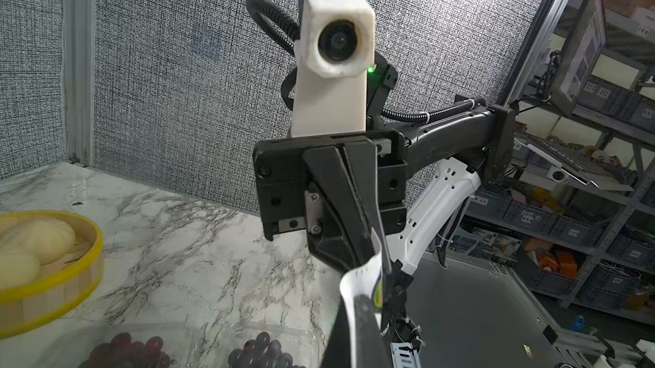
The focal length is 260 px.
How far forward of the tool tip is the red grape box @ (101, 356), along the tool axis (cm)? 9.3 cm along the approach axis.
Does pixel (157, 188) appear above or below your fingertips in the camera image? Pixel (157, 188) appears above the fingertips in the camera image.
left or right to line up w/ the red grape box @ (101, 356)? Left, judging by the image.
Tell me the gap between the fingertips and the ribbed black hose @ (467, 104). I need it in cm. Distance is 35.3 cm.
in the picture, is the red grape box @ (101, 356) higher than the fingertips No.
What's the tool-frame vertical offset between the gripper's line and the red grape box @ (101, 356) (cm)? Jog 20.4 cm down.
